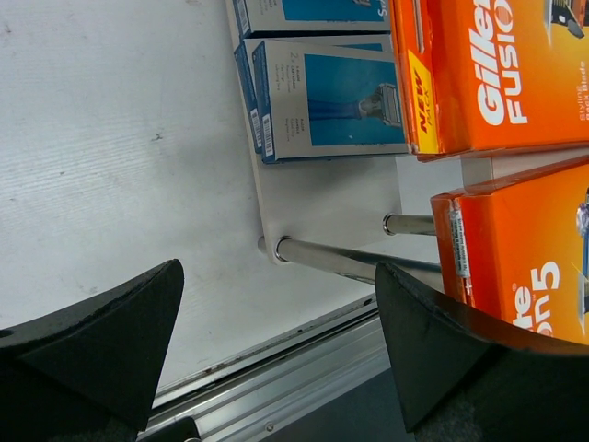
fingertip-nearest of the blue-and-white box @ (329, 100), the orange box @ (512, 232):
orange box
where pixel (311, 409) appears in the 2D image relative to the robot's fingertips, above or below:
below
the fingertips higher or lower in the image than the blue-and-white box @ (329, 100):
lower
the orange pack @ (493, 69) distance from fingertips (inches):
4
